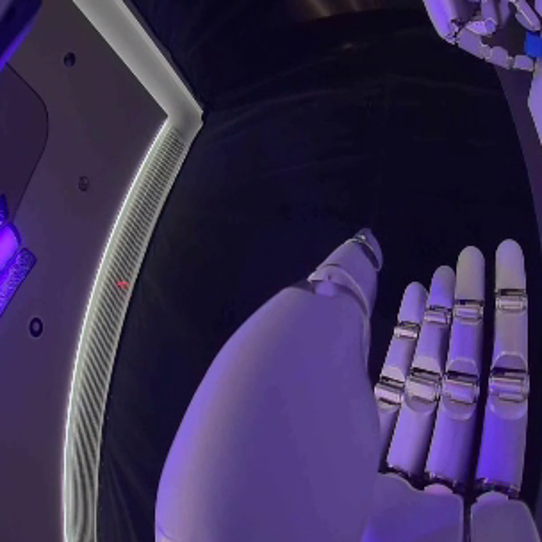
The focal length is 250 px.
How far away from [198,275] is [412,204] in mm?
780

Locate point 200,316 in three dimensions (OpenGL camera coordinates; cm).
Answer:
(-25.5, -12.2, -86.4)

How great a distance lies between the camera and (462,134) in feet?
1.939

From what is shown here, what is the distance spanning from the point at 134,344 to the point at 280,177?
869 mm

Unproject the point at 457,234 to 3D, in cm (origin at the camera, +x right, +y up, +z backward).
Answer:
(46.0, 9.6, -49.5)

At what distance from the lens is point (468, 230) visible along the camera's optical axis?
0.482 meters

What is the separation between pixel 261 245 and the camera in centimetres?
83.8

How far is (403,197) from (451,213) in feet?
0.474

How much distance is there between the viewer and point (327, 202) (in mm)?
763

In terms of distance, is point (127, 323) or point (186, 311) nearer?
point (186, 311)

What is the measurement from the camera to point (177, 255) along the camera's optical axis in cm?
110.9

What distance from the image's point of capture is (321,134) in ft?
3.049

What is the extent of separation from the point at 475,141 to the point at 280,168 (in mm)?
706

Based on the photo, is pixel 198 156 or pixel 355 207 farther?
pixel 198 156

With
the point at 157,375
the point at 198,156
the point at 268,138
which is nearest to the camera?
the point at 157,375

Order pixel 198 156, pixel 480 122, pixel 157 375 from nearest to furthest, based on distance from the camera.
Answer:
pixel 480 122
pixel 157 375
pixel 198 156

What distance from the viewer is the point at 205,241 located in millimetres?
1026

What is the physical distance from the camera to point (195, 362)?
79.6 cm

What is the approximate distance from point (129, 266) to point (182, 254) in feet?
1.288

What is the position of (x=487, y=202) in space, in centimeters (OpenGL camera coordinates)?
(55.7, 18.1, -47.3)

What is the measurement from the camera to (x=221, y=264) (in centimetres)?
90.9

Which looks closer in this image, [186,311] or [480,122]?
[480,122]

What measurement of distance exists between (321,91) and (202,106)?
3.305ft
